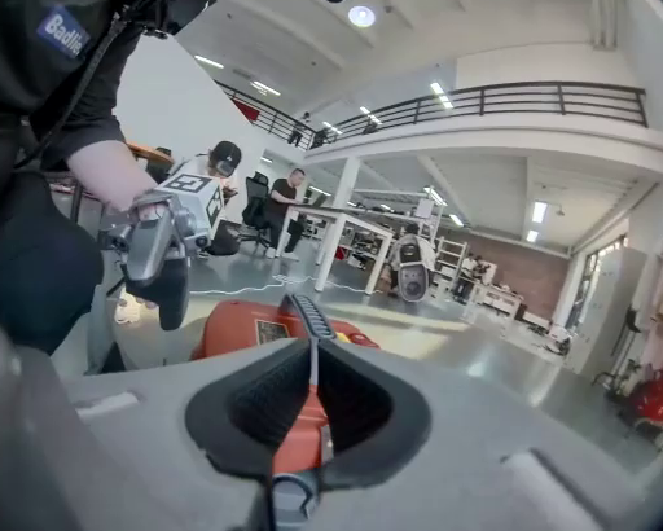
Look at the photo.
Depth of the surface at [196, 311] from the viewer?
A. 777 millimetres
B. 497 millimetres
A

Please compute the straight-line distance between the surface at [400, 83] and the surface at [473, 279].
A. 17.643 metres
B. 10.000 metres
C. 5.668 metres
C

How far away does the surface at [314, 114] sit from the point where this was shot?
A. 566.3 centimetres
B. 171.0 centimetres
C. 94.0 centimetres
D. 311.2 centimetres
A

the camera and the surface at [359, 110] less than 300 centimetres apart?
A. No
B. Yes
A

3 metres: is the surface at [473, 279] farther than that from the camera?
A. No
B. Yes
B

